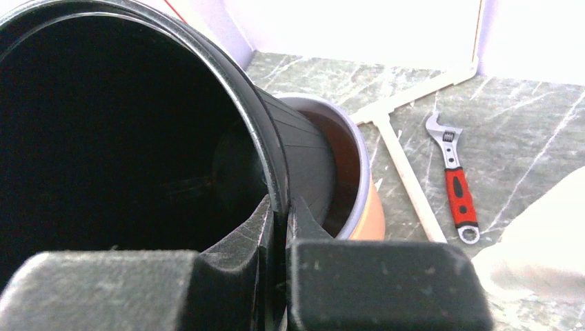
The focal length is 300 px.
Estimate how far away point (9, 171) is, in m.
0.191
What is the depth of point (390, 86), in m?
0.675
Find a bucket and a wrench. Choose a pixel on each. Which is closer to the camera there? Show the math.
Bucket: pixel (151, 146), depth ~ 23.8 cm
Wrench: pixel (443, 134), depth ~ 56.9 cm
Depths: 23.8 < 56.9
Closer: bucket
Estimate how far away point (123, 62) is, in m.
0.185
